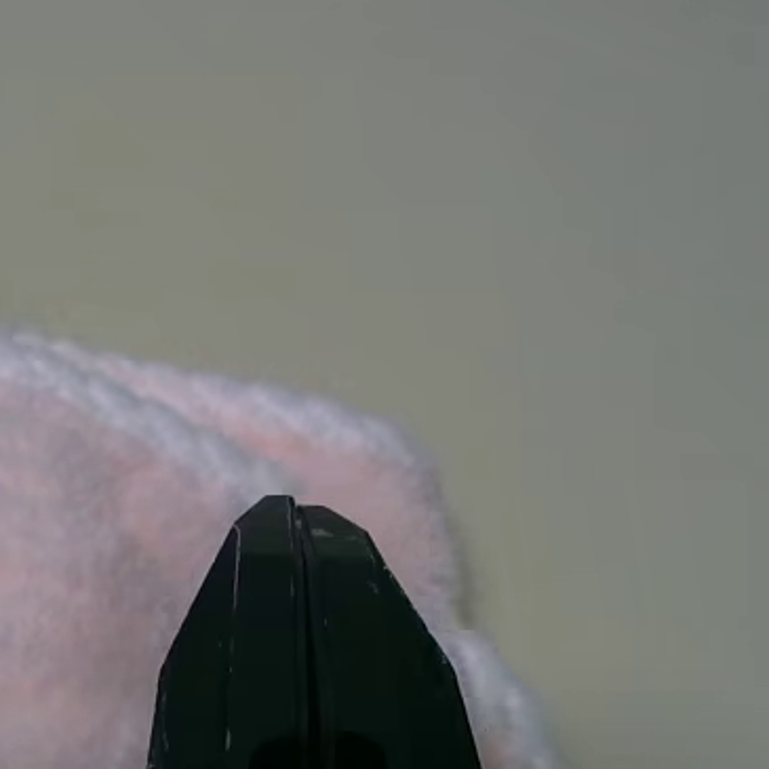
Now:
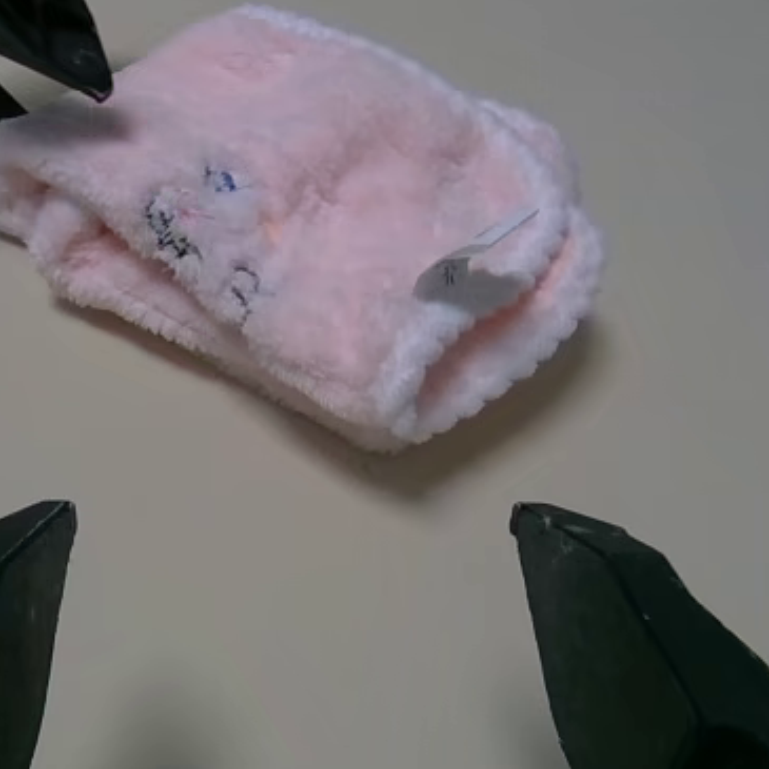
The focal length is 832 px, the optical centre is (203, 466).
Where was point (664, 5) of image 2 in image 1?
[456, 29]
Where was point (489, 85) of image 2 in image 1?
[277, 236]
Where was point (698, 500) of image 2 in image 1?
out of view
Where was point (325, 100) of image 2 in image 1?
[19, 496]
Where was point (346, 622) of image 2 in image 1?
out of view
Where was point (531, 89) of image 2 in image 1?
[336, 228]
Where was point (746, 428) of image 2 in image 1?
out of view
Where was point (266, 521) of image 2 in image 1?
out of view
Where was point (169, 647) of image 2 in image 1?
out of view
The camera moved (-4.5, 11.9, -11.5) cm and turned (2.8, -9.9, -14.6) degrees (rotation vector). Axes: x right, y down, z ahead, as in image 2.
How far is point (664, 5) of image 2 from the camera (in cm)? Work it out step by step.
In image 1: (456, 29)
Lens distortion: too large to triangulate
Estimated depth ≈ 42.6 cm
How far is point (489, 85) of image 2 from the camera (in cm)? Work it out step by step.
In image 1: (277, 236)
Lens distortion: small
With the camera's turn undone = (277, 236) rotated by (-2.8, 9.9, 14.6) degrees = (475, 316)
Shift in y = 316 − 85 = 231 px
Pixels from centre = 316 − 466 = -150 px
Depth = (focal length × move down − pixels from centre × move ahead) ÷ shift = (832 × 11.9 − (-150) × (-11.5)) ÷ 231 = (9900.8 − 1725) ÷ 231 = 8175.8 ÷ 231 = 35.4 cm
